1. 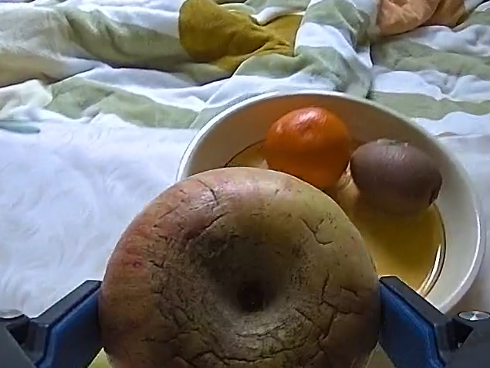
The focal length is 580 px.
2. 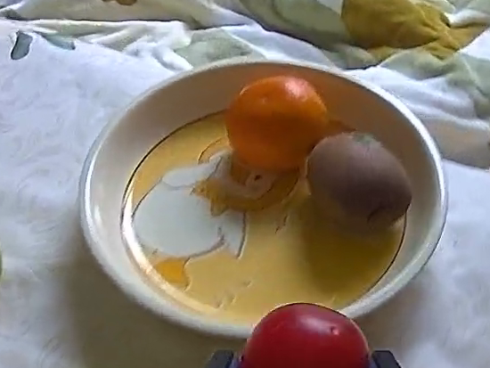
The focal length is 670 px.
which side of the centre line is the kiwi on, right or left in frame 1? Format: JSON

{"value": "right"}

